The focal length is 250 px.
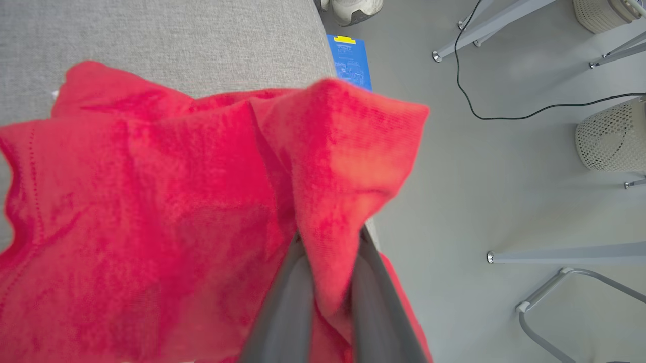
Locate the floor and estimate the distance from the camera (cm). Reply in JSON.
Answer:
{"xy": [417, 67], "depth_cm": 84.3}

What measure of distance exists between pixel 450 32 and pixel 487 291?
944 millimetres

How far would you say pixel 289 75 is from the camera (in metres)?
0.220

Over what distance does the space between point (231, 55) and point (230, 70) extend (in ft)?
0.045

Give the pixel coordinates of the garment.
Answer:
(152, 201)

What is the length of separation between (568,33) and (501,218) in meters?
1.074

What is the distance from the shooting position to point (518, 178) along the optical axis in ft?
3.046

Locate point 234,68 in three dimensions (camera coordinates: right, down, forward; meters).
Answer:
(-0.069, -0.089, 0.195)

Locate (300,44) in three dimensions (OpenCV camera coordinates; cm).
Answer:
(-2.0, -13.0, 23.4)

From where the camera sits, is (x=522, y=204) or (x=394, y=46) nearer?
(x=394, y=46)

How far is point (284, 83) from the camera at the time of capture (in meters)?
0.215

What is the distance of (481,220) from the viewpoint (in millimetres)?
842

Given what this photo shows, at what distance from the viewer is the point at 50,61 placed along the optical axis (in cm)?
14.2

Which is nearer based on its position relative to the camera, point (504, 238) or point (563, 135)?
point (504, 238)

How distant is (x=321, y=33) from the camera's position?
0.256 m

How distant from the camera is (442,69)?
87.8cm

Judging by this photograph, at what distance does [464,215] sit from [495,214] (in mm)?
147

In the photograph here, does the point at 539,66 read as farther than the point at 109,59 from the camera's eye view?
Yes

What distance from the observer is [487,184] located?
0.875 metres
